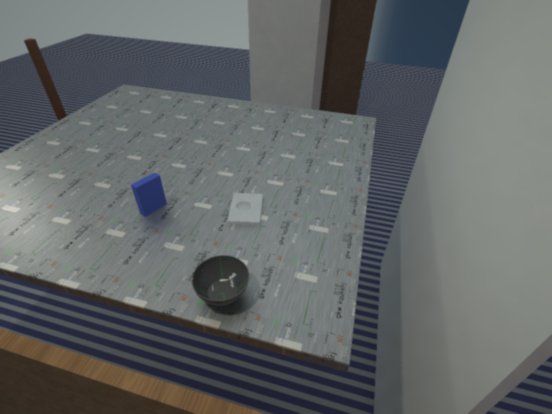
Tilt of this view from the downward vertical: 50 degrees
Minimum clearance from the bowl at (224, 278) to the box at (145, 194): 26.8 cm
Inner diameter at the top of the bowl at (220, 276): 10.8 cm
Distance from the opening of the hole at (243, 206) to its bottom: 0.7 cm
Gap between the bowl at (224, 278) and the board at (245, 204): 15.7 cm
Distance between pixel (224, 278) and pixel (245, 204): 25.2 cm
